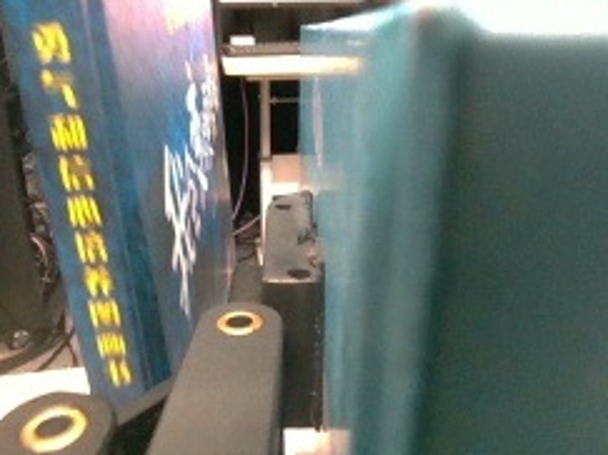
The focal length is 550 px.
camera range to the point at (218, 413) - 6.4 cm
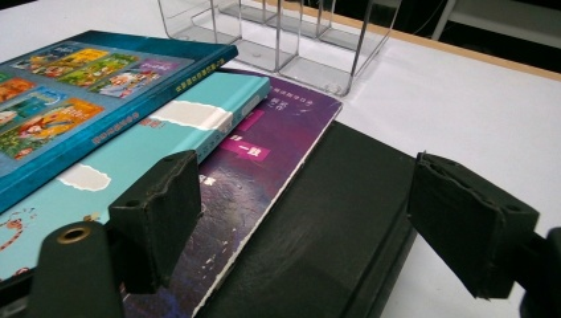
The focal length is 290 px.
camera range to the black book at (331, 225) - 14.4 cm
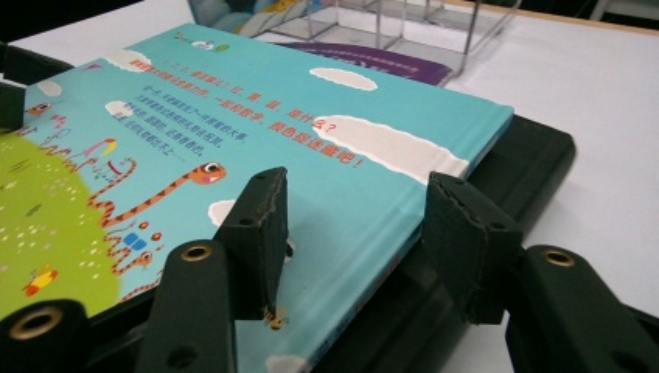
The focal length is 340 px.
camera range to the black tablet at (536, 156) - 15.6 cm
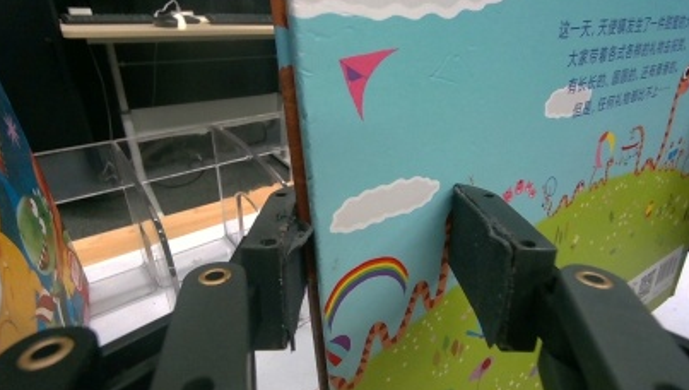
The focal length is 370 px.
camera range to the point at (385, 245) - 9.9 cm
